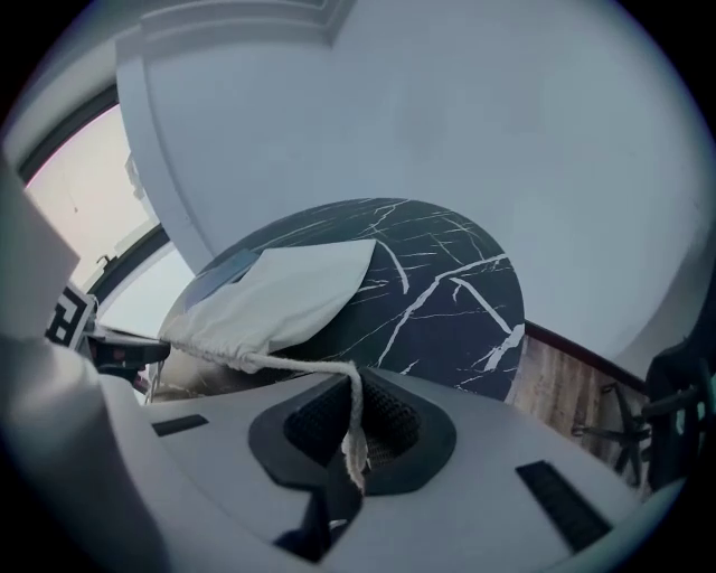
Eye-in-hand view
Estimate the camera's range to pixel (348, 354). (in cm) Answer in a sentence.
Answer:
The camera's distance to pixel (348, 354) comes out to 15.9 cm.
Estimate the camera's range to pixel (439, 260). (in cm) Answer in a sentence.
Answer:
The depth of pixel (439, 260) is 24.3 cm.
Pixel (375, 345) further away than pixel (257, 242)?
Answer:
No.
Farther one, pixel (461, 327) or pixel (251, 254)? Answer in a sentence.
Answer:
Comparing pixel (251, 254) and pixel (461, 327), the more distant object is pixel (251, 254).
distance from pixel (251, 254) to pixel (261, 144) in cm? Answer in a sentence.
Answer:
The vector from pixel (251, 254) to pixel (261, 144) has a length of 57.6 cm.
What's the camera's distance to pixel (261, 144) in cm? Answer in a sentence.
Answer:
Pixel (261, 144) sits 54.6 cm from the camera.
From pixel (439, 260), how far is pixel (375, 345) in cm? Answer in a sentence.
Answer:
The Euclidean distance from pixel (439, 260) to pixel (375, 345) measures 16.7 cm.
